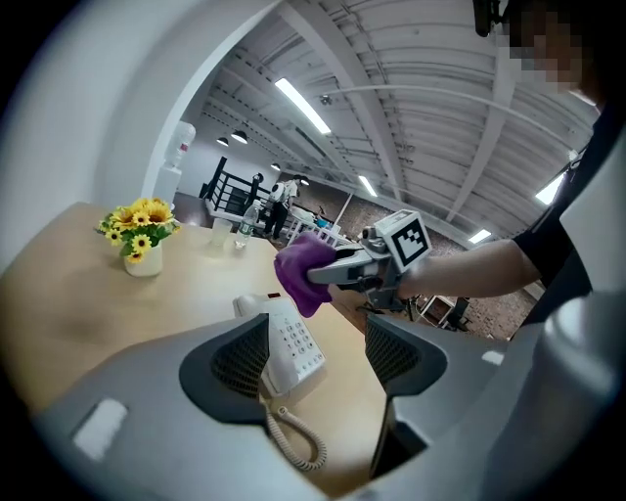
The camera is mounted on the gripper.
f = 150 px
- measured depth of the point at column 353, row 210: 515.4 cm
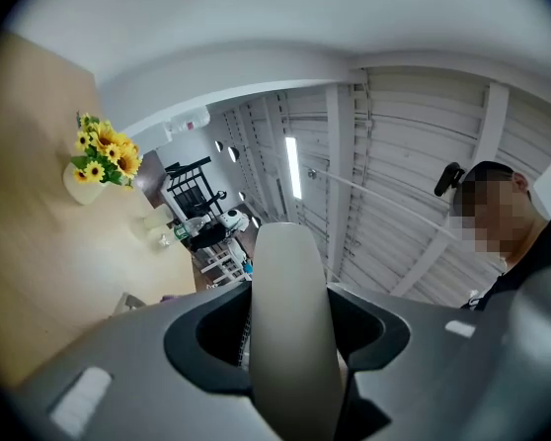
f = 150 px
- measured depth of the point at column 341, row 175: 203.3 cm
